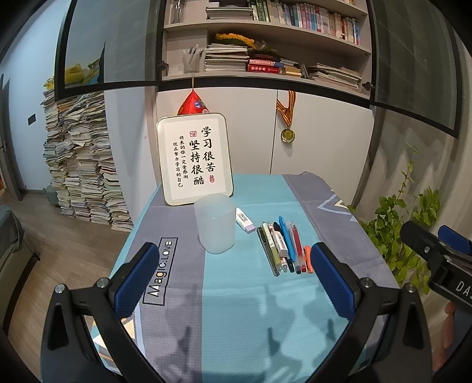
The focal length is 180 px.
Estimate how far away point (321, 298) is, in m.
0.246
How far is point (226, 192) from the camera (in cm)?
50.1
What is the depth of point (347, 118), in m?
0.688
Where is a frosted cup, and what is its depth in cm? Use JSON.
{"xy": [217, 220], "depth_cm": 29.3}
